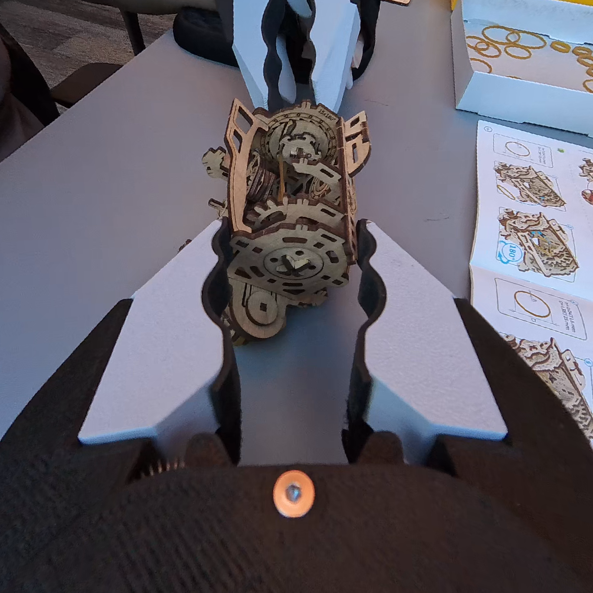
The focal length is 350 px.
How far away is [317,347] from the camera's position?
178 millimetres

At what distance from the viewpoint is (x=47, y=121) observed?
424mm

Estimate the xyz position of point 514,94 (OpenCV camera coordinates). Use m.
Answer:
(0.173, -0.161, 0.255)

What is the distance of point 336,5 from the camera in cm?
15.8

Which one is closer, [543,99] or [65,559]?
[65,559]

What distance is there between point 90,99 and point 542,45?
17.77 inches

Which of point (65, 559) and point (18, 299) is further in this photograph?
point (18, 299)

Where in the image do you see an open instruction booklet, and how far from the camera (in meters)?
(581, 240), 0.212 meters

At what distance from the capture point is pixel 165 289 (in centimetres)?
9.6

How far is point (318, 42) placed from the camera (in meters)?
0.162

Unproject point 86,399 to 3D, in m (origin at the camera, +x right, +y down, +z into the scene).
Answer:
(-0.040, 0.019, 0.071)

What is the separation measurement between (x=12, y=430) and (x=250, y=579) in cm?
5.0

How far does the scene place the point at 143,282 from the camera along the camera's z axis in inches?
7.36

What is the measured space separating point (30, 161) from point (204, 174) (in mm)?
112

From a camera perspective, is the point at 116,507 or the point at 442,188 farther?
the point at 442,188

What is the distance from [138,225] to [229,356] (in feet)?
0.518

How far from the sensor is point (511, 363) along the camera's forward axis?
7.6 centimetres

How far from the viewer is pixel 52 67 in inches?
55.31
